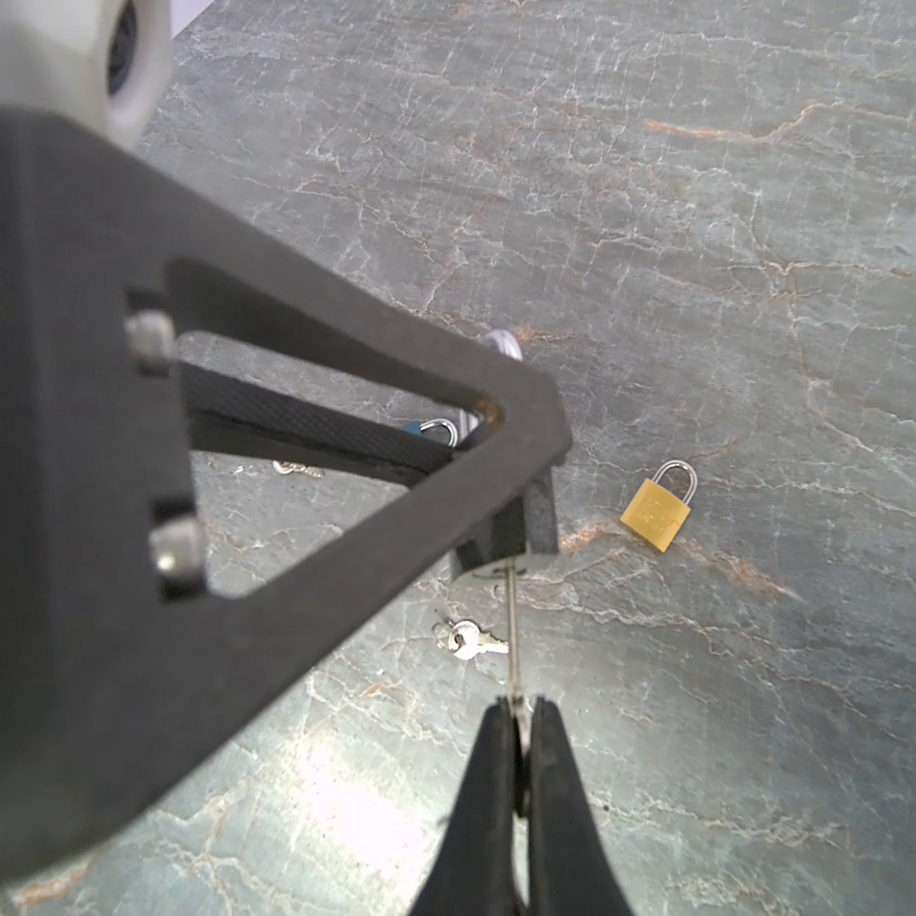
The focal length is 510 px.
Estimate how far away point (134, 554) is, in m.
0.046
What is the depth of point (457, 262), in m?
0.320
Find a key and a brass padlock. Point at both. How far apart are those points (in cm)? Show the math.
Key: at (479, 640), depth ~ 24.0 cm
Brass padlock: at (657, 513), depth ~ 24.1 cm
Offset across the image ~ 10.0 cm
Depth offset = 24.1 - 24.0 = 0.1 cm
Total distance = sqrt(offset across the image**2 + depth offset**2) = sqrt(10.0**2 + 0.1**2) = 10.0 cm
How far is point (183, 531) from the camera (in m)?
0.050
